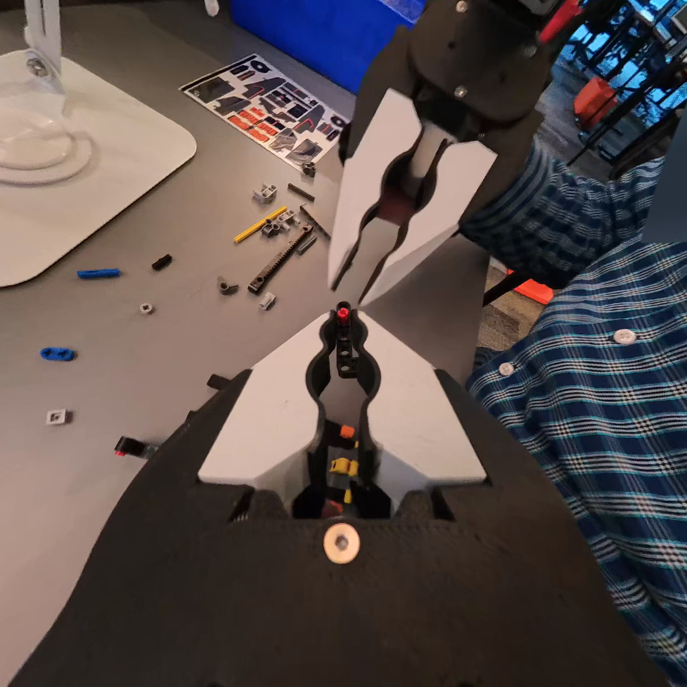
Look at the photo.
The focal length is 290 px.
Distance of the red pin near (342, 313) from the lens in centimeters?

The depth is 13.9 cm.

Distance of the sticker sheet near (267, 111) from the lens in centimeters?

The depth is 35.5 cm.

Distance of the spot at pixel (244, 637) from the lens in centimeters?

The depth is 4.0 cm.

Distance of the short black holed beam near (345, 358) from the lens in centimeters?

The depth is 13.5 cm.

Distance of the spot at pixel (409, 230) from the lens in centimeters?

The depth is 14.6 cm.

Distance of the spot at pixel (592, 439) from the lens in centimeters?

The depth is 16.7 cm.

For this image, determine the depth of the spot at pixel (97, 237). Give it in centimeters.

Depth: 22.4 cm.

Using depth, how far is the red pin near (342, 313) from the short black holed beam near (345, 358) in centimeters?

That's roughly 2.2 cm.

